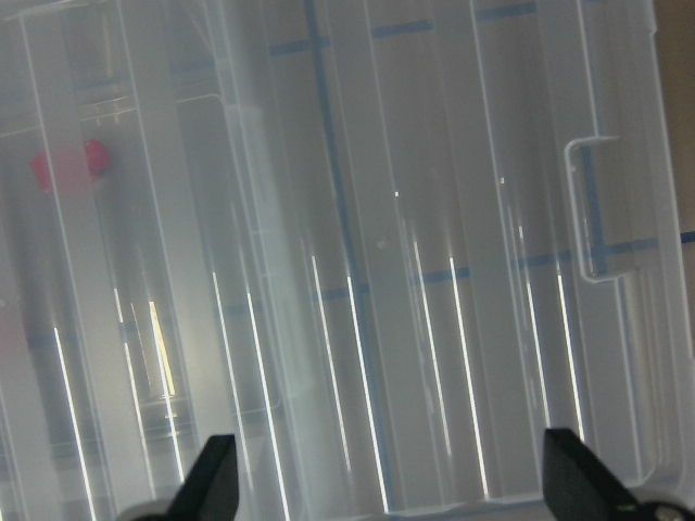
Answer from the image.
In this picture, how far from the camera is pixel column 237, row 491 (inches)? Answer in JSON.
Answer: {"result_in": 5.8}
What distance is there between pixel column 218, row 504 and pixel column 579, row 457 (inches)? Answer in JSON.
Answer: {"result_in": 3.6}
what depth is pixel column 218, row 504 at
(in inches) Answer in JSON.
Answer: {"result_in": 5.0}
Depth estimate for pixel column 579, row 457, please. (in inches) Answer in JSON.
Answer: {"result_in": 5.1}
